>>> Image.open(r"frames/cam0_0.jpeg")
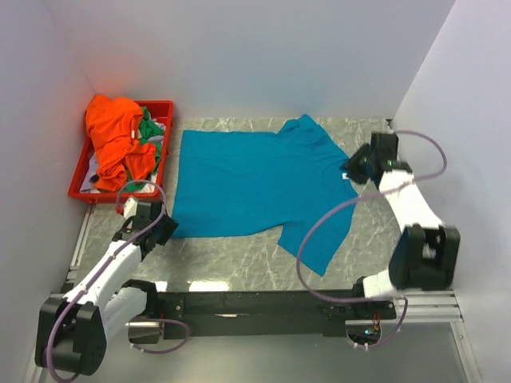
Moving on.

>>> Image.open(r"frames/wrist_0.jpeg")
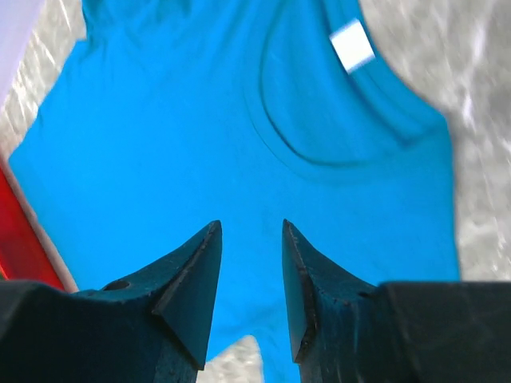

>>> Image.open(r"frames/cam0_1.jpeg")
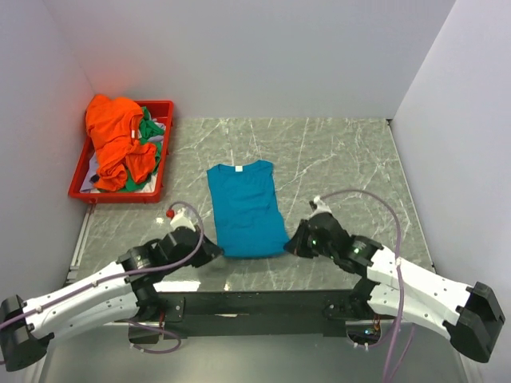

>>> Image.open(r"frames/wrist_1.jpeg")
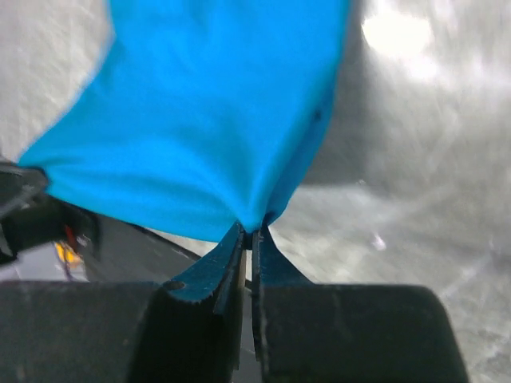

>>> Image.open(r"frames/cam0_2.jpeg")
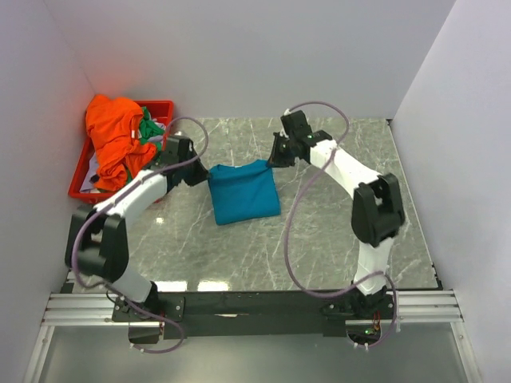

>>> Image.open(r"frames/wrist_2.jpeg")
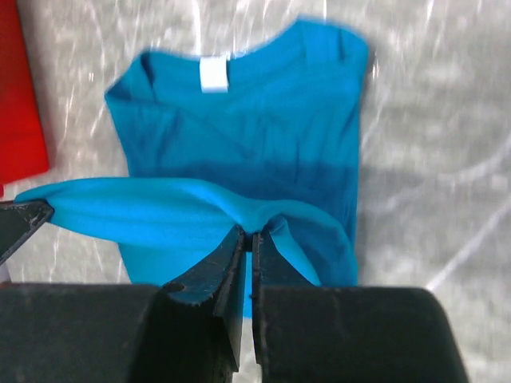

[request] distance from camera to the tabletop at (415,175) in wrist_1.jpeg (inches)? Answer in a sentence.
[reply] From the lens, the tabletop at (415,175) in wrist_1.jpeg is about 7 inches away.
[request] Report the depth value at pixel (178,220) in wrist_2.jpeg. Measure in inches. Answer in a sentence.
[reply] The camera sees pixel (178,220) in wrist_2.jpeg at a depth of 7 inches.
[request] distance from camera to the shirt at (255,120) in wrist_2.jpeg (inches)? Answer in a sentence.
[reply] The picture puts the shirt at (255,120) in wrist_2.jpeg at a depth of 10 inches.
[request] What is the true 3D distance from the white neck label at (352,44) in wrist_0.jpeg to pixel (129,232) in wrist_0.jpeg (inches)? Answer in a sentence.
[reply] The 3D distance between the white neck label at (352,44) in wrist_0.jpeg and pixel (129,232) in wrist_0.jpeg comes to 15 inches.
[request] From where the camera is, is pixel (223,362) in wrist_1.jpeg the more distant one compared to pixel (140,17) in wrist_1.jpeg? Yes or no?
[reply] No.
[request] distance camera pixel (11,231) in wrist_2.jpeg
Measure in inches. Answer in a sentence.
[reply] Pixel (11,231) in wrist_2.jpeg is at a depth of 9 inches.
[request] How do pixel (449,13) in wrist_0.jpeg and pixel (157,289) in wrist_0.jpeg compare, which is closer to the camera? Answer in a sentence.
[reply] Between pixel (449,13) in wrist_0.jpeg and pixel (157,289) in wrist_0.jpeg, the lens is nearest to pixel (157,289) in wrist_0.jpeg.
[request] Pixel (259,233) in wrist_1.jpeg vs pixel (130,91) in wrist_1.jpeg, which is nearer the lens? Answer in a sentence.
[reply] Looking at pixel (259,233) in wrist_1.jpeg and pixel (130,91) in wrist_1.jpeg, what sits nearer the lens is pixel (259,233) in wrist_1.jpeg.
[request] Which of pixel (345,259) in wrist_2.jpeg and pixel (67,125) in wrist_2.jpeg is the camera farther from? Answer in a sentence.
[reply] Comparing pixel (67,125) in wrist_2.jpeg and pixel (345,259) in wrist_2.jpeg, the more distant object is pixel (67,125) in wrist_2.jpeg.
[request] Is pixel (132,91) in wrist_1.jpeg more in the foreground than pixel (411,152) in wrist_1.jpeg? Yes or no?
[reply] No.
